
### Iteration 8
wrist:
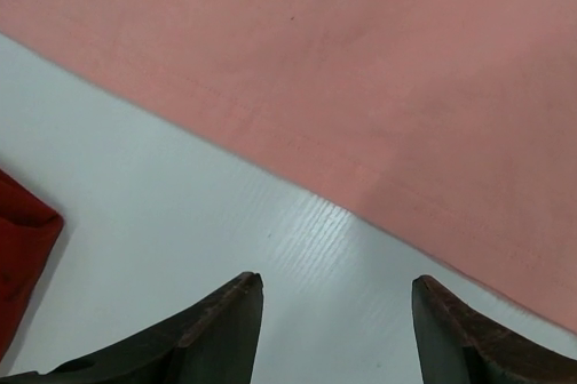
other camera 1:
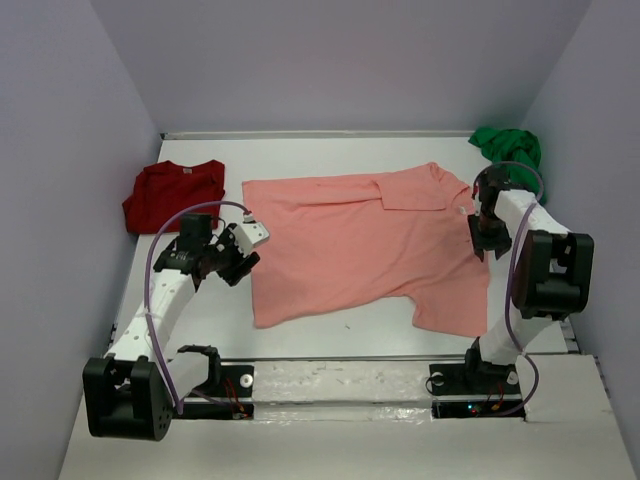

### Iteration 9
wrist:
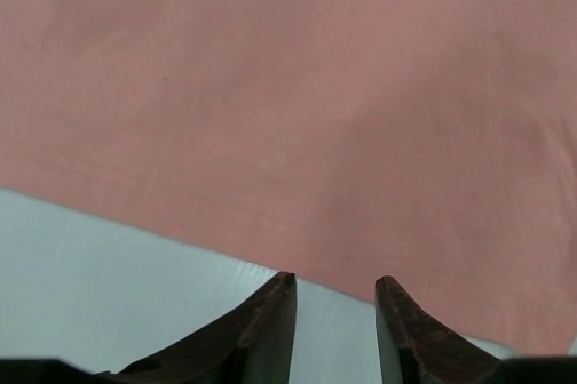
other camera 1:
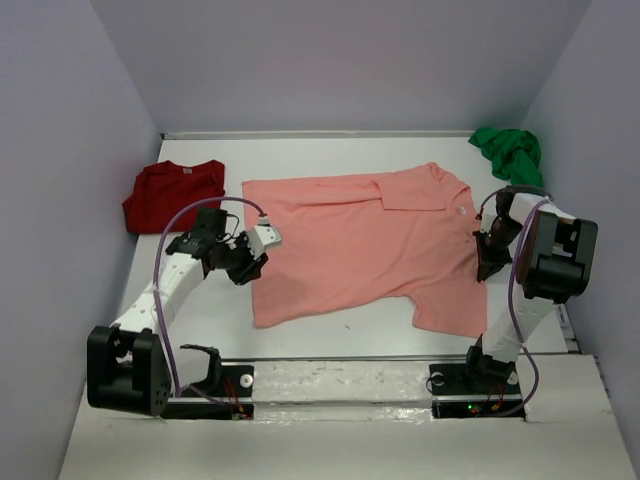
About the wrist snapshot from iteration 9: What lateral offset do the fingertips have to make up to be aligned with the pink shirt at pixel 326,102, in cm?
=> left: 0.6 centimeters
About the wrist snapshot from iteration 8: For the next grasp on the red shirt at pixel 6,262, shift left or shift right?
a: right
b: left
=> b
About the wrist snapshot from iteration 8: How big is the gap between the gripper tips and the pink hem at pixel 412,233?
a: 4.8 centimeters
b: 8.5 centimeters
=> b
